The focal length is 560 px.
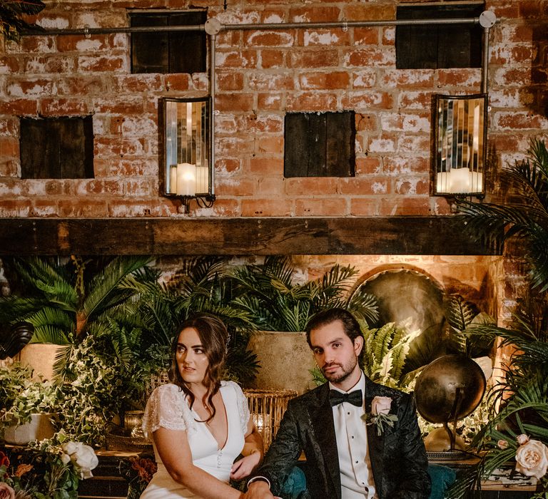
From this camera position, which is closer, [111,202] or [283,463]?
[283,463]

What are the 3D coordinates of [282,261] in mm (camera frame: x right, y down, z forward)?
(71, 100, 4457)

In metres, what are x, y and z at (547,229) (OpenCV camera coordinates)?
(1.67, -0.12, 3.41)

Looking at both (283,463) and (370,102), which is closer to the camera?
(283,463)

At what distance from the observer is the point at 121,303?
4.16m

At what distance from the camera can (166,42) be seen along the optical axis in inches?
165

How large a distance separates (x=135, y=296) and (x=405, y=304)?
210 cm

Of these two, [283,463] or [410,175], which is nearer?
[283,463]

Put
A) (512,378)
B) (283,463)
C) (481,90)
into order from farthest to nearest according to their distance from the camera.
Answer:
(481,90) > (512,378) > (283,463)

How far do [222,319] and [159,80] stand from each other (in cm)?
180

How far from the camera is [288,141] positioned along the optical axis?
4082 mm

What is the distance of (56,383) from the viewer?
3.80 m

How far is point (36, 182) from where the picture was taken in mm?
4188

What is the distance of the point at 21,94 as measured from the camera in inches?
164

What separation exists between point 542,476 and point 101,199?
10.9ft

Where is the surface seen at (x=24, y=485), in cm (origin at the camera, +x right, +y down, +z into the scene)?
(-146, 138, 328)

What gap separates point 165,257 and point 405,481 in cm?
266

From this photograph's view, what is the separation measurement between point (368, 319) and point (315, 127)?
155 cm

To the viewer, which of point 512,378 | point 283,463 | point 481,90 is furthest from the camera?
point 481,90

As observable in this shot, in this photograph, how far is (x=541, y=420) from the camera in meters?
3.43

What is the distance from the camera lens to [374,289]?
4449 mm

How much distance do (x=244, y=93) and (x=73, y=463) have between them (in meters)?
2.64

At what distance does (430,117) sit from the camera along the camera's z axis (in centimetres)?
395
